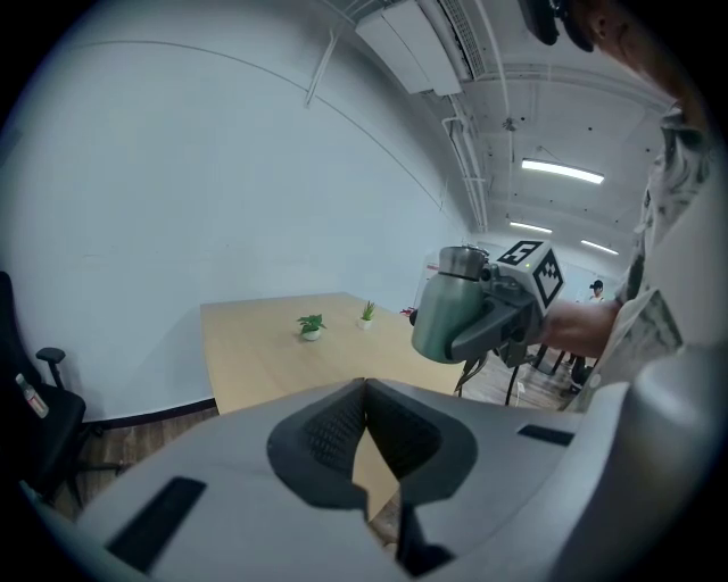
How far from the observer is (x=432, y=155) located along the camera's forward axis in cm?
217.8

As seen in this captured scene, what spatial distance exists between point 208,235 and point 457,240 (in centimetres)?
494.0

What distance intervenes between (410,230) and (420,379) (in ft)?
6.79

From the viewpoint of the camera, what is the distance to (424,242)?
2.63 m

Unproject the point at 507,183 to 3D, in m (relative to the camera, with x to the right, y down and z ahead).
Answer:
(3.884, -2.903, 3.319)

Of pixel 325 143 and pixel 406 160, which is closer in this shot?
pixel 325 143

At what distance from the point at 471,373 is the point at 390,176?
192.4 cm

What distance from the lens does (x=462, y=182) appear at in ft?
11.43

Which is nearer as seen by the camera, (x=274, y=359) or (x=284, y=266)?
(x=274, y=359)

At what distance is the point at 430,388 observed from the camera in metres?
0.46

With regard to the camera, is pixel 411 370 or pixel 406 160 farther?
pixel 406 160

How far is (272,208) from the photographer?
907mm

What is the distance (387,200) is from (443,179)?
188.1cm

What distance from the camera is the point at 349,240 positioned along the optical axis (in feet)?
4.74

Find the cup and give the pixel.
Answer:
[445, 319]

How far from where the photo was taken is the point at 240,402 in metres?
0.29

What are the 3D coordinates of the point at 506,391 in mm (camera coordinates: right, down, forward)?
(1701, 1186, 1502)

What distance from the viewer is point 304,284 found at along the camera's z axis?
3.986 ft
